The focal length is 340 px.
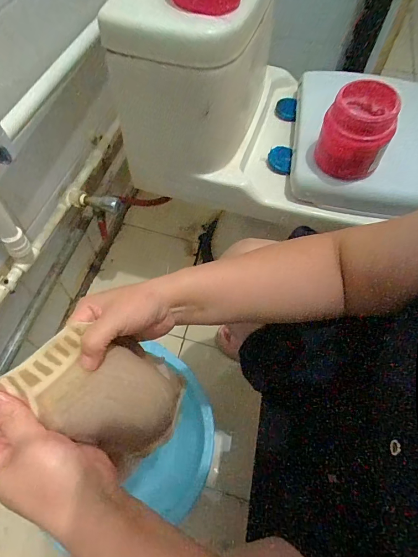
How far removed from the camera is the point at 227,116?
1.771 ft

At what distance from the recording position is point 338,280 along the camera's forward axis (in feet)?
1.193

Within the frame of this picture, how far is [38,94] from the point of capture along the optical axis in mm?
585

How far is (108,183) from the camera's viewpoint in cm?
87.0

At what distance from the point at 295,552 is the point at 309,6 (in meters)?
0.806

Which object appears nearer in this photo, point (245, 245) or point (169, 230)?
point (245, 245)

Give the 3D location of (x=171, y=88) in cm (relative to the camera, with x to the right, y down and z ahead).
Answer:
(-5.2, -26.4, 47.7)

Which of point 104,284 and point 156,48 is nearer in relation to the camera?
point 156,48

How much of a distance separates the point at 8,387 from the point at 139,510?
0.430ft

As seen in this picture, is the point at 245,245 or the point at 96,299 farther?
the point at 245,245

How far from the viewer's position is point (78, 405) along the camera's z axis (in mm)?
267

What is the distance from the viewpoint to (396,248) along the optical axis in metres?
0.352

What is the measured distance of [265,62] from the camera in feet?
2.311

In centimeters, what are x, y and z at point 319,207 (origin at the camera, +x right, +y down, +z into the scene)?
(18.7, -12.1, 58.2)

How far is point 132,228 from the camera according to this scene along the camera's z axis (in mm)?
1021

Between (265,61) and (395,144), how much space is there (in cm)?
35.0

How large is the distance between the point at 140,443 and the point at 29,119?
1.878 feet

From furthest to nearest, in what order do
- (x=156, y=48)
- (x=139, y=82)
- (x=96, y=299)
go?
(x=139, y=82)
(x=156, y=48)
(x=96, y=299)

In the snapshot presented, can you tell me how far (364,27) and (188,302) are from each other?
0.932m

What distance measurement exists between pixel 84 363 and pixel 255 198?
423mm

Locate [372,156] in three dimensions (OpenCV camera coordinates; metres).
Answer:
(0.245, -0.183, 0.513)

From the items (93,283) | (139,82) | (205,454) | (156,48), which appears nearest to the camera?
(156,48)

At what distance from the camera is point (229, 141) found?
594mm
